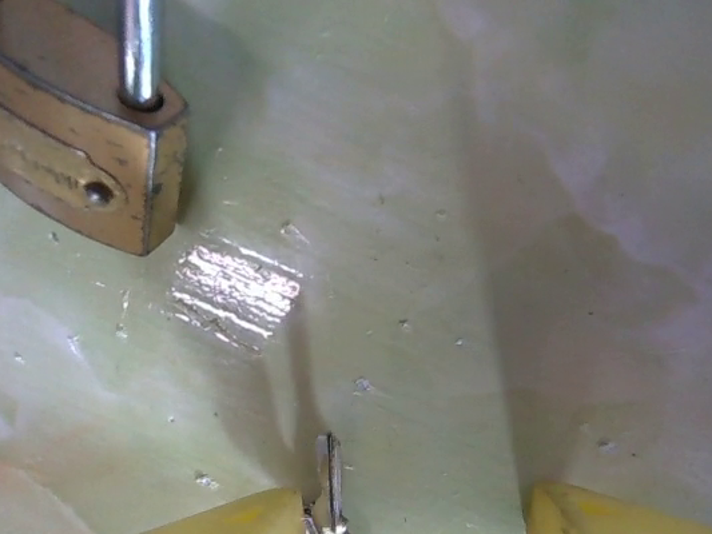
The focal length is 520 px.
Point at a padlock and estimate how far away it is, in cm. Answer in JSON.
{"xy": [83, 127], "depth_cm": 5.9}
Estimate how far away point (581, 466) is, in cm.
8.9
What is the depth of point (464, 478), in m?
0.093
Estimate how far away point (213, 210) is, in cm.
8.2
